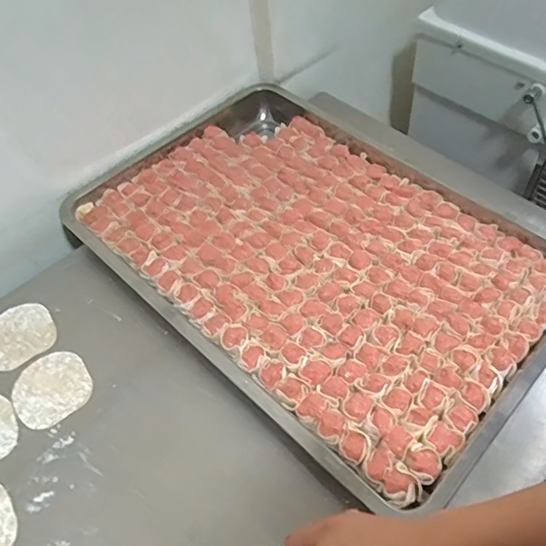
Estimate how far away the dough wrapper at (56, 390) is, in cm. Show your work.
Edge pixels: (15, 412), (85, 365)
Physical span ~ 9.5 cm
Span in pixels = sqrt((85 - 15)**2 + (412 - 365)**2) = 84 px
Focal length ~ 510 px
Depth = focal length * physical span / span in pixels = 510 * 9.5 / 84 = 57.7 cm
